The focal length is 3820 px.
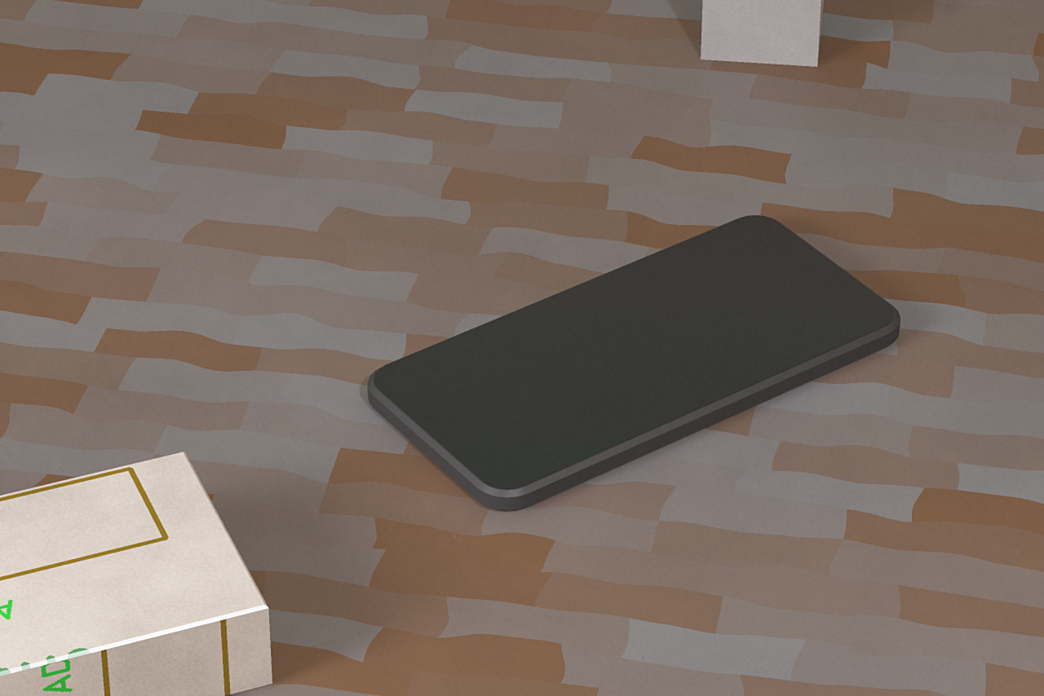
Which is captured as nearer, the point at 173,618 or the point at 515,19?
the point at 173,618

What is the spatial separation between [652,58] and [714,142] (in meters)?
0.06

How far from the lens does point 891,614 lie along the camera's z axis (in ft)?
3.57

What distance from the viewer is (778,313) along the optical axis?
1191 millimetres

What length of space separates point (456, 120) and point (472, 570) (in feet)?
0.78

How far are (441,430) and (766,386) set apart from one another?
0.10 m

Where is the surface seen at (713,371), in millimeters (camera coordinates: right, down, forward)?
(58, 7, 1167)

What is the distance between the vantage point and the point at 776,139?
1.29m

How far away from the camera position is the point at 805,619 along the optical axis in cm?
108.6

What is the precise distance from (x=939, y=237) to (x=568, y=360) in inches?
5.69

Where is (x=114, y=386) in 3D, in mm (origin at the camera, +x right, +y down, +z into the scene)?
(-125, 12, 1174)

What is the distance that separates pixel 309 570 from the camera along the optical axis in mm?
1103

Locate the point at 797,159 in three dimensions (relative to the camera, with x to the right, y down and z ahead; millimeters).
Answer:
(92, -63, 1276)

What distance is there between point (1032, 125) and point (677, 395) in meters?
0.21

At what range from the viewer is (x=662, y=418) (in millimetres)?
1148

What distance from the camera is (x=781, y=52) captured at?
1321 millimetres

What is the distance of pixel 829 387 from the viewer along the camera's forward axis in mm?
1174

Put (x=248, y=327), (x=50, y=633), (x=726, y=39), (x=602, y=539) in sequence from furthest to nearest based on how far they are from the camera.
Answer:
(x=726, y=39)
(x=248, y=327)
(x=602, y=539)
(x=50, y=633)

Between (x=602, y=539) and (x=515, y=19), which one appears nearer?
(x=602, y=539)

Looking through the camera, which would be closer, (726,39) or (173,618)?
(173,618)

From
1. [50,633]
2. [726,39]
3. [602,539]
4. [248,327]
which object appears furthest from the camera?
[726,39]

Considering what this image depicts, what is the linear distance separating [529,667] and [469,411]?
10.9 cm

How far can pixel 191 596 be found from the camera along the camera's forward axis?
104.8cm
